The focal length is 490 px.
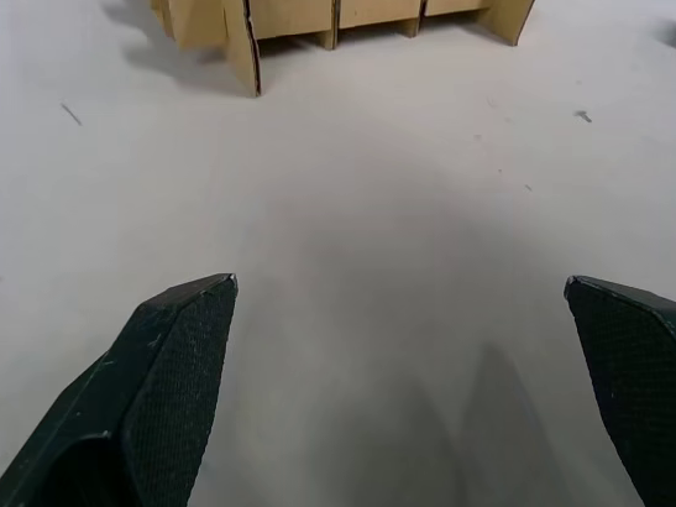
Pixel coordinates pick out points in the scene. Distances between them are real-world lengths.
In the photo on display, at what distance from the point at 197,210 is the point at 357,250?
0.046 metres

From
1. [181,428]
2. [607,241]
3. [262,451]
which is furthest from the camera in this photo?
[607,241]

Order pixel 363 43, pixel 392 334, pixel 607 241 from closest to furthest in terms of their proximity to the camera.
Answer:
1. pixel 392 334
2. pixel 607 241
3. pixel 363 43

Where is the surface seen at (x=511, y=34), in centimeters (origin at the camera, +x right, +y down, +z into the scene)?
(8.4, -10.7, 23.3)

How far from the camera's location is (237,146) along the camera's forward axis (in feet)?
0.523

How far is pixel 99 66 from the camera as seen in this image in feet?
0.611

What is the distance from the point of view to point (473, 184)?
0.509 ft

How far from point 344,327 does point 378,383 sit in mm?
16

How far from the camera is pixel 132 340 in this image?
70 mm

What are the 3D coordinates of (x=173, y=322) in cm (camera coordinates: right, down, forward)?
(-2.5, 1.0, 7.4)

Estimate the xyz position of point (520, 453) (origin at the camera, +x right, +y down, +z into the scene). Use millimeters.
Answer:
(37, 40, 96)

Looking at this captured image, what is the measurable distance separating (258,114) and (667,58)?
21.1cm

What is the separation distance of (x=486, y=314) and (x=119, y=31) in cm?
19.1

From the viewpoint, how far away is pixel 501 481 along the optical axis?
9.2 cm

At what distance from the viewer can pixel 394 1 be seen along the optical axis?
221 mm

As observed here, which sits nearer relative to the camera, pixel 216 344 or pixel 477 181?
pixel 216 344

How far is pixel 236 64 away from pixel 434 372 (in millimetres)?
139

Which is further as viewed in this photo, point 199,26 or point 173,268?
point 199,26

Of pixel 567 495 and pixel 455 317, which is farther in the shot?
pixel 455 317

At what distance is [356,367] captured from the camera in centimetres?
10.7

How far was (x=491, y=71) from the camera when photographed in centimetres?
21.3

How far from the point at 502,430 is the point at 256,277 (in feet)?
0.218

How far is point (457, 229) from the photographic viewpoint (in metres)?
0.140
